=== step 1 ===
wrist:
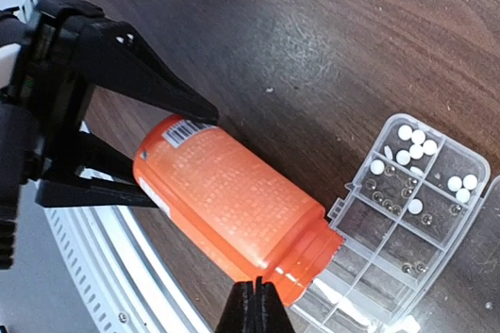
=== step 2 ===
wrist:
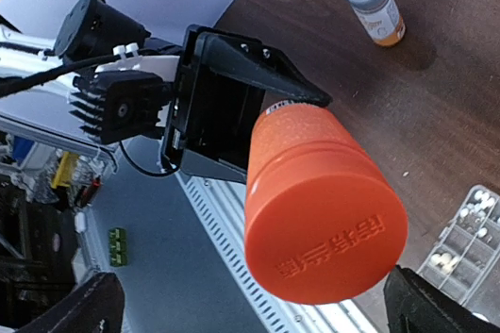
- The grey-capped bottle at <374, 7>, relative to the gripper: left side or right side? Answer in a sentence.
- To bring the tool in line with the grey-capped bottle at <374, 7>, nudge it right.
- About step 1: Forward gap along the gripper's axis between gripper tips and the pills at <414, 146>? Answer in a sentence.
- Moving straight along its axis, the tool tip reaches the level of the pills at <414, 146> after 3.2 inches.
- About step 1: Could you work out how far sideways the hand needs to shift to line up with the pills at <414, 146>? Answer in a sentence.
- To line the gripper up with the pills at <414, 146>, it needs to move 3.6 inches right.
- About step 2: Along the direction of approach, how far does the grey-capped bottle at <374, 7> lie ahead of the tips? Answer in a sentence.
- The remaining forward travel before the fingers are even with the grey-capped bottle at <374, 7> is 11.8 inches.
